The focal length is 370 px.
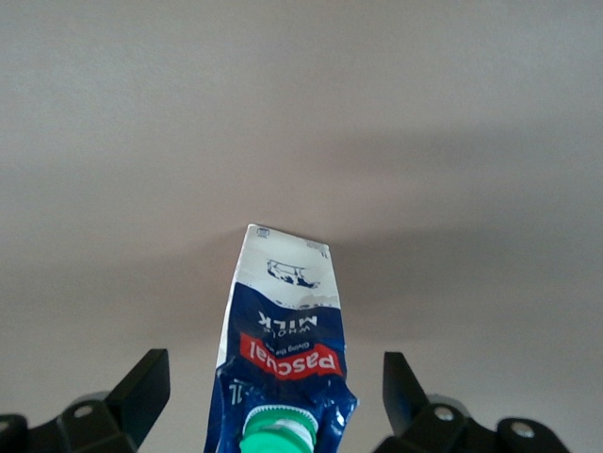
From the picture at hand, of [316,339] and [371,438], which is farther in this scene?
[371,438]

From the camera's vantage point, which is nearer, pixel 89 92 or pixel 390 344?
pixel 89 92

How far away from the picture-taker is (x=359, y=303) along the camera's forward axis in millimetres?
352

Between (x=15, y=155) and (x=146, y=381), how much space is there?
0.906ft

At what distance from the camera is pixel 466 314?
359mm

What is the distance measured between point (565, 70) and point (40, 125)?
42.4cm

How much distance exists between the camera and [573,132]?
0.304 m

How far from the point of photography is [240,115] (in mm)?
294

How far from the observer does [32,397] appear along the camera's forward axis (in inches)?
14.99

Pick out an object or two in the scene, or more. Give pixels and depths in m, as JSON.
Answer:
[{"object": "milk", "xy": [284, 322], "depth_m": 0.202}]

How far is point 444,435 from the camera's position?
3.76 inches

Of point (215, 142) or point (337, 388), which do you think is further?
point (215, 142)

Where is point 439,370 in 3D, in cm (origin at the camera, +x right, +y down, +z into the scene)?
(14.2, 14.9, 38.0)

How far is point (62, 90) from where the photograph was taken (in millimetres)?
284

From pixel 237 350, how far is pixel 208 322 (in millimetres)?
196

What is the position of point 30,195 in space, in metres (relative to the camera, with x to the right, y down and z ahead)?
(-0.236, -0.028, 0.311)

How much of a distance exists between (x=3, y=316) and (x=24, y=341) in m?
0.031

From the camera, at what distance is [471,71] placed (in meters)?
0.287
